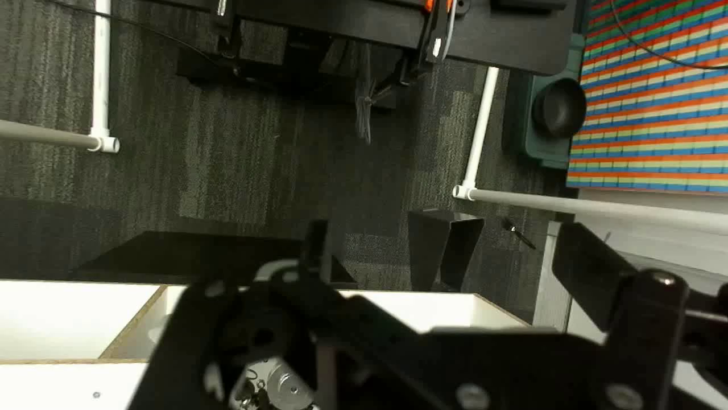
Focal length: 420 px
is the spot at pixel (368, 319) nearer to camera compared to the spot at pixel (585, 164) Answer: yes
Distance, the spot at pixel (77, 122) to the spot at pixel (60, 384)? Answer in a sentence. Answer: Taking depth into account, the spot at pixel (77, 122) and the spot at pixel (60, 384) are 89.9cm apart.
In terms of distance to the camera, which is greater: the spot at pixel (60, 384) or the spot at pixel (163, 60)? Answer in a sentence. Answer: Out of the spot at pixel (60, 384) and the spot at pixel (163, 60), the one further from the camera is the spot at pixel (163, 60).
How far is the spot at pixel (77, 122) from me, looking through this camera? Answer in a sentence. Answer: The depth of the spot at pixel (77, 122) is 109.2cm.
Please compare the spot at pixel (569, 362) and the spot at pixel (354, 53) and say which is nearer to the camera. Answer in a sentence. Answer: Of the spot at pixel (569, 362) and the spot at pixel (354, 53), the lower depth value goes to the spot at pixel (569, 362).
